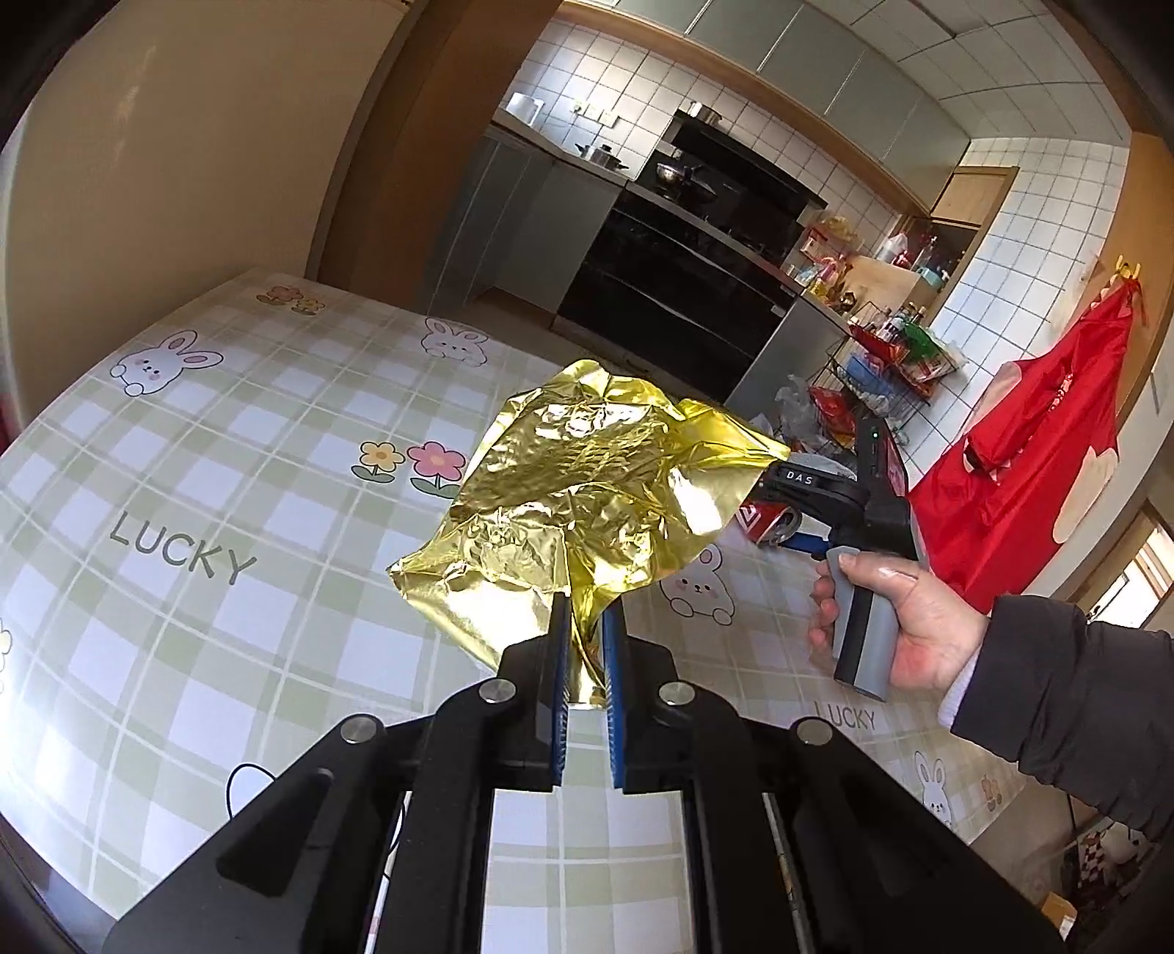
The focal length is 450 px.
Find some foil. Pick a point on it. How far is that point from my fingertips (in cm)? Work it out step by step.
Where the fingertips would meet: pixel (582, 605), depth ≈ 13.1 cm
Foil: pixel (596, 485), depth ≈ 14.8 cm
Forward = object depth - fingertip depth = 14.8 - 13.1 = 1.7 cm
Right of the fingertips ≈ 0.5 cm
Down from the fingertips ≈ -3.6 cm
Distance = √(forward² + right² + down²) = √(1.7² + 0.5² + (-3.6)²) = 4.0 cm
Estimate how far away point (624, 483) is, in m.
0.146
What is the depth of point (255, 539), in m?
0.190
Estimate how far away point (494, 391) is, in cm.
40.8
